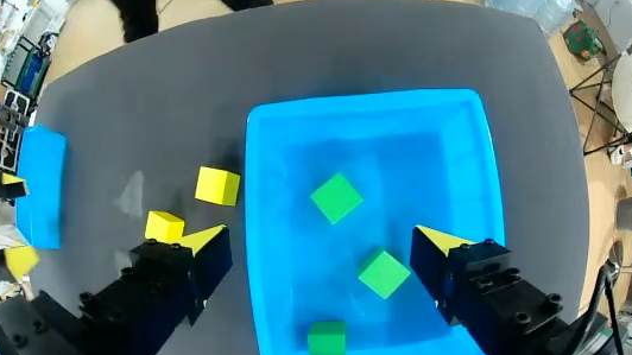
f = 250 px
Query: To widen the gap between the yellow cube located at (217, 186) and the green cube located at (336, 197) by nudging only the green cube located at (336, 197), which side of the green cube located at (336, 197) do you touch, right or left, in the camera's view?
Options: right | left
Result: left
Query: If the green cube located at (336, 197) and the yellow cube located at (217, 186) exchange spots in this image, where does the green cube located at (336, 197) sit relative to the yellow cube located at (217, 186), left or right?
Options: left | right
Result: left
